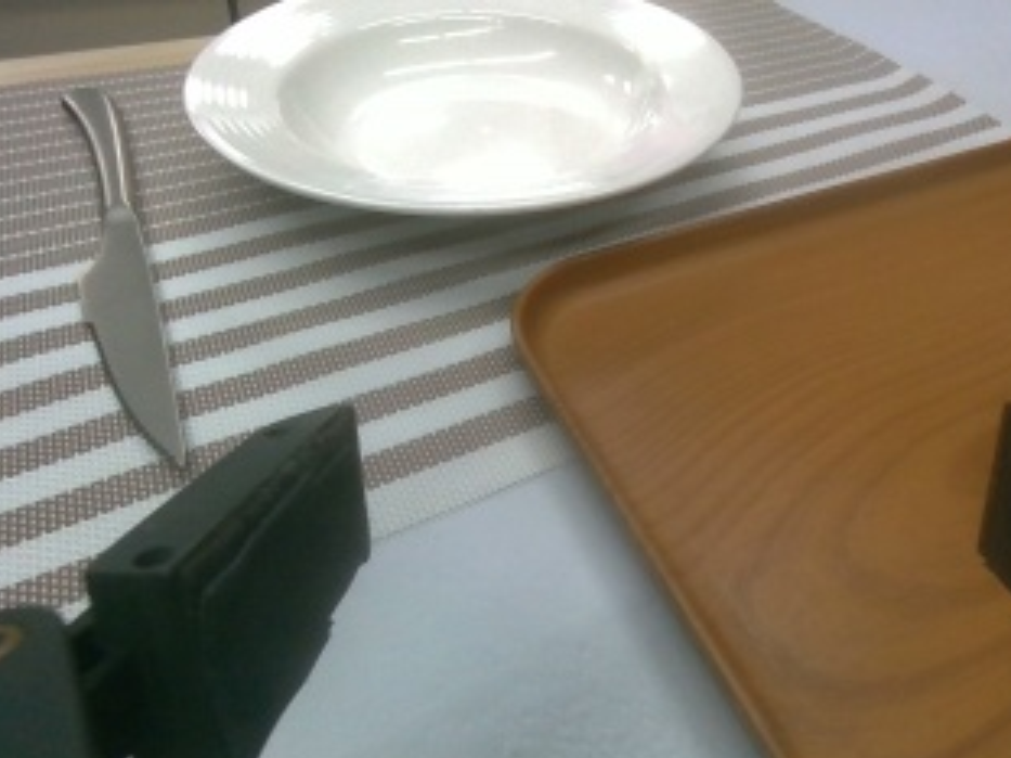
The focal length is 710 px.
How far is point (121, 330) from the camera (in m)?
0.213
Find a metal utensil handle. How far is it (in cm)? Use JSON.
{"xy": [89, 105], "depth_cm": 29.9}
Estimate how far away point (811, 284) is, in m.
0.246
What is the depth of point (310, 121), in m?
0.279
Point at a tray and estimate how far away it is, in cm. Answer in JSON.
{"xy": [785, 352], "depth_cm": 22.2}
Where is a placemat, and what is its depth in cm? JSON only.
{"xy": [333, 304], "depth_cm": 22.9}
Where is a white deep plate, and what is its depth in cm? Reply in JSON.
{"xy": [420, 105], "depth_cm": 30.9}
